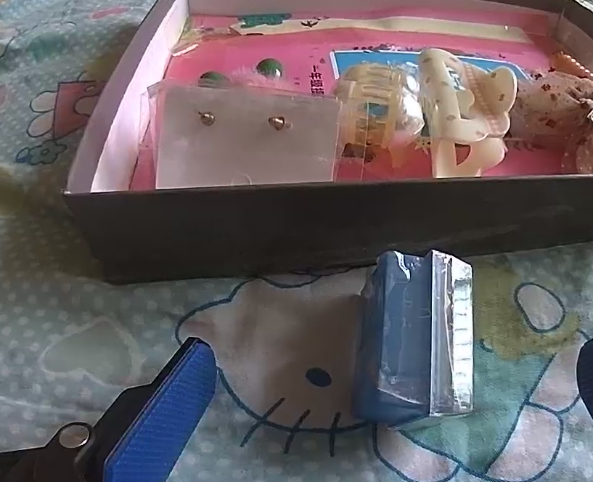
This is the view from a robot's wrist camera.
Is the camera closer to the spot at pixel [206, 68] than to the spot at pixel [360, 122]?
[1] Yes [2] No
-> 2
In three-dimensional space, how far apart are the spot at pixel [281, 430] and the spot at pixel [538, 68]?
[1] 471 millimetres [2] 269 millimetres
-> 2
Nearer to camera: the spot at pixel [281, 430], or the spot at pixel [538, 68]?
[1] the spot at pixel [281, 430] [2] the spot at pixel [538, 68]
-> 1
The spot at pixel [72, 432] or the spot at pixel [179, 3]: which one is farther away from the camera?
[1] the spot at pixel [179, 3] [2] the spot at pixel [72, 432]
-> 1
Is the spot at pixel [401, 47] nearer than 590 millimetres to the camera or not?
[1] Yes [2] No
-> 1
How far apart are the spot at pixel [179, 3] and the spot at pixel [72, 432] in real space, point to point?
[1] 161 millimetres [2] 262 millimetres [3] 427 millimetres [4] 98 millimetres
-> 2
